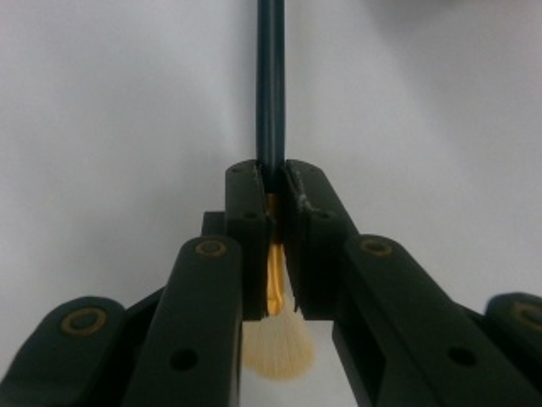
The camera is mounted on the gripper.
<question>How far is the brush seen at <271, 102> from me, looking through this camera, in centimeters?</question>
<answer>I'd say 9.1 centimeters.</answer>
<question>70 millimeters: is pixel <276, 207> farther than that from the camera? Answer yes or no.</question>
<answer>Yes</answer>
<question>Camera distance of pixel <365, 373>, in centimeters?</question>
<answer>I'd say 6.7 centimeters.</answer>
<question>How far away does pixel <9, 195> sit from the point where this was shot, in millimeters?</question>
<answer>Close to 112 millimeters.</answer>
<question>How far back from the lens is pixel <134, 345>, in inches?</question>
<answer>Around 2.4 inches.</answer>
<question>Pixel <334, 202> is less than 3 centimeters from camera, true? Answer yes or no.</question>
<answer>No</answer>
